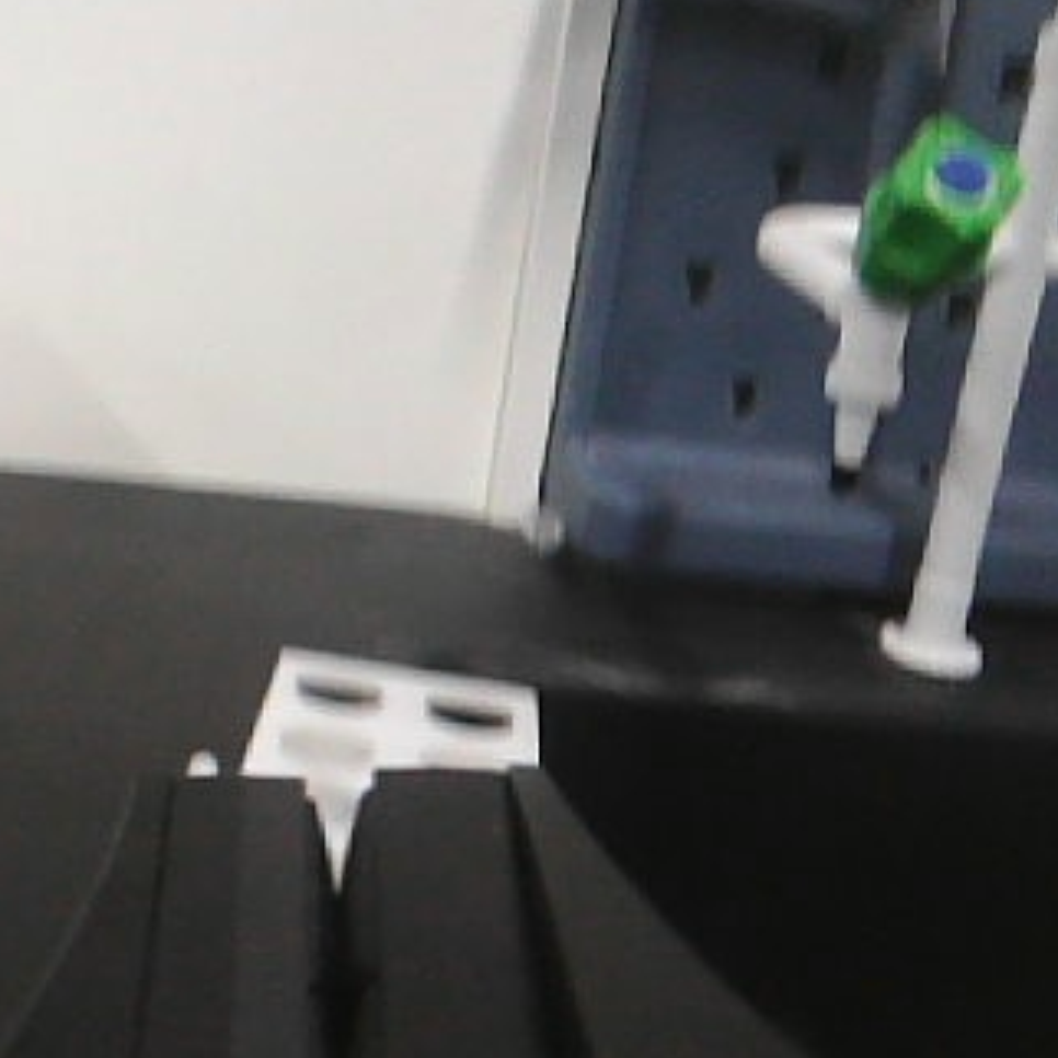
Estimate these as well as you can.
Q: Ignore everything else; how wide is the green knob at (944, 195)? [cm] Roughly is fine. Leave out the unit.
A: 4
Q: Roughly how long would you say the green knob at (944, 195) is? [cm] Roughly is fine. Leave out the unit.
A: 6
